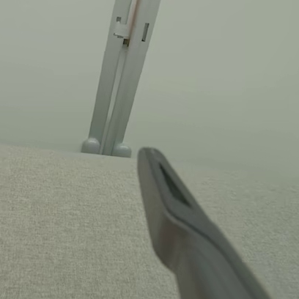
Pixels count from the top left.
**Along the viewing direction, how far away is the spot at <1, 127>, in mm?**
Its depth is about 723 millimetres.

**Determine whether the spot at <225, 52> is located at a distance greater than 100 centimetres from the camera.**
No

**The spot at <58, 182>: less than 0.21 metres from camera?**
No

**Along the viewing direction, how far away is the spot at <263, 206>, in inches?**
18.3 inches or so.

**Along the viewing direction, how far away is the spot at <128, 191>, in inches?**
It's 16.1 inches away.

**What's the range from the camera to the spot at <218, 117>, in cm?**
That's 83.5 centimetres.

